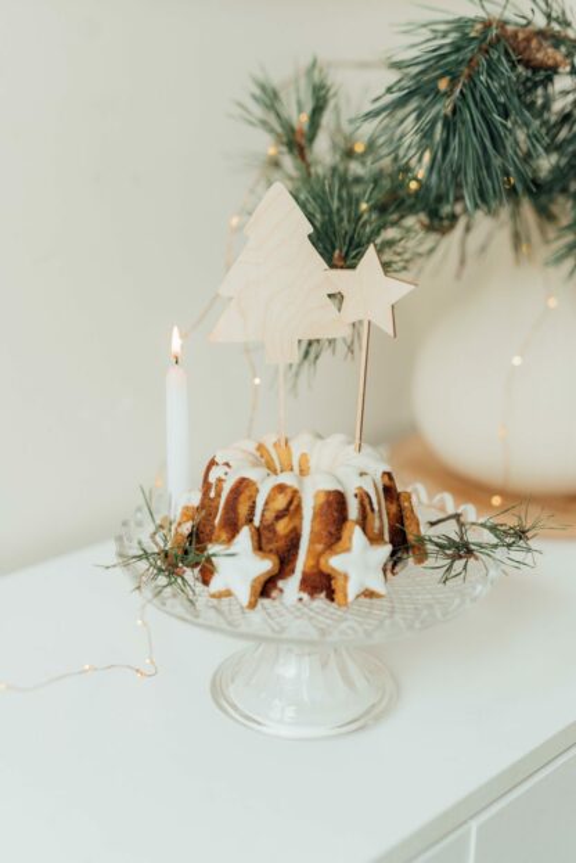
Longest side of the bundt cake at pixel (298,520) — how long (metres)?
0.176
Can you tell how far the bundt cake at pixel (298,520) is from the camera (metres)?
1.093
Determine whether the wooden tree cake topper at pixel (277,288) is wider than 0.2 metres. Write 1 for yes and 0 for no.
0
